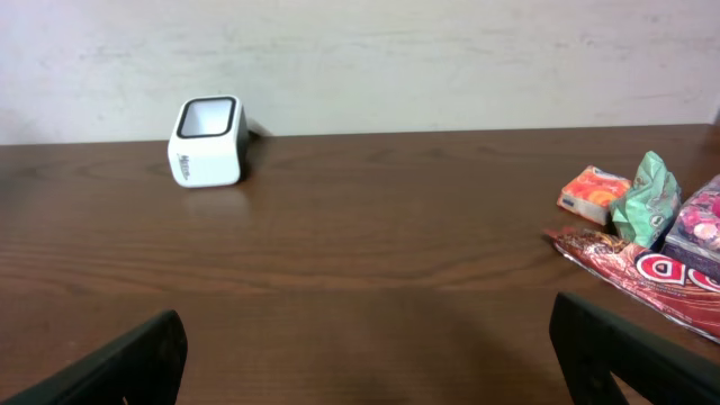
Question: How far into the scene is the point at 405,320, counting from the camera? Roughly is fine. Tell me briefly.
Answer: Close to 30 cm.

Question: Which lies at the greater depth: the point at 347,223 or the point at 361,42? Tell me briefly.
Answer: The point at 361,42 is the farther one.

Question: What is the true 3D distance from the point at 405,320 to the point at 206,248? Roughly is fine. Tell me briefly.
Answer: Estimated: 22 cm.

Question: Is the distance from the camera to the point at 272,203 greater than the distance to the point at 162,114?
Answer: no

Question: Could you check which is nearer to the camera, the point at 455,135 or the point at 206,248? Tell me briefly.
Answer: Should be the point at 206,248.

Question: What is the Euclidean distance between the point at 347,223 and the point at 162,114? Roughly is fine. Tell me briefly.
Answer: My estimate is 40 cm.

